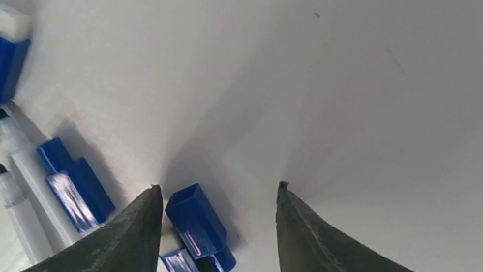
(1) How long is the blue pen cap at column 190, row 210 at its longest point, in cm? Number only.
Solution: 2.6
(2) How wide is the blue pen cap at column 190, row 210, so I know how far to open the claw, in cm? Number only.
Solution: 1.5
